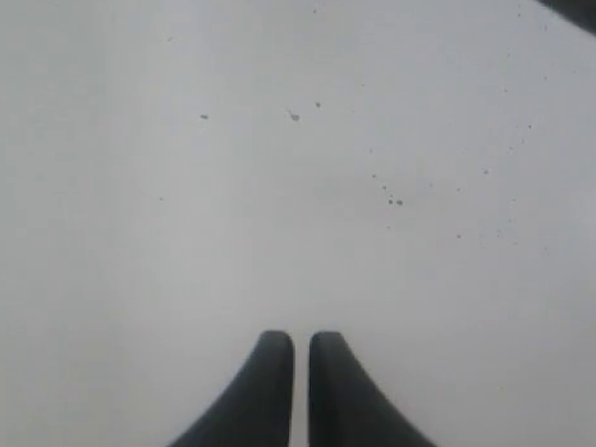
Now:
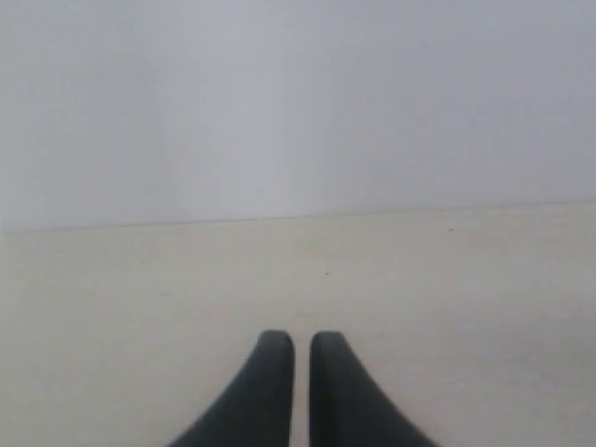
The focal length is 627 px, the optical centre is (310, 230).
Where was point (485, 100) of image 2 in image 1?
[433, 387]
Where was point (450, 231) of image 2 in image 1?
out of view
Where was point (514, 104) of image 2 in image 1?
[460, 392]
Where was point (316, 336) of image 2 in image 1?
on the gripper
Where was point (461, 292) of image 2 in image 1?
out of view
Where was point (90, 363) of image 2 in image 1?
out of view
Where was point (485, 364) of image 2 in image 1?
out of view
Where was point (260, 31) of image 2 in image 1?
[231, 317]
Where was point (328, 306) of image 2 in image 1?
out of view
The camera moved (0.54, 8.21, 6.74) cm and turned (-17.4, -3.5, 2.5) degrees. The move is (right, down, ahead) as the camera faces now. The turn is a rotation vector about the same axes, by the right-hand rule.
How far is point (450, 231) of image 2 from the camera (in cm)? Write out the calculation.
Match in image 1: out of view, so can't triangulate
Estimated depth ≈ 65.2 cm
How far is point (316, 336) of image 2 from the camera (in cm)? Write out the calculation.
Match in image 1: it moves with the camera, so can't triangulate
Estimated depth ≈ 11.1 cm
